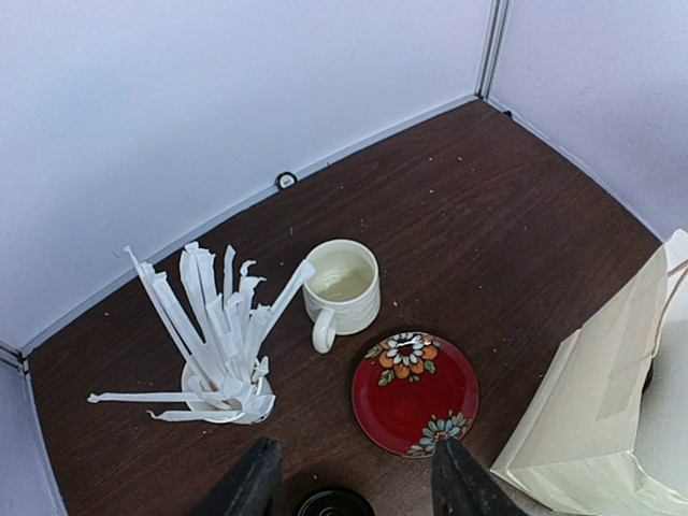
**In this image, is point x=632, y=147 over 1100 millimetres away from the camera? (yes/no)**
No.

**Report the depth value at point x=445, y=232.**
~55.7 centimetres.

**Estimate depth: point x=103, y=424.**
~40.3 centimetres.

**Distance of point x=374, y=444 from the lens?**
~39.7 centimetres.

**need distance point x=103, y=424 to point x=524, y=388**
~58.8 centimetres.

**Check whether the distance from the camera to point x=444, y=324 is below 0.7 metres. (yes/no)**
Yes.

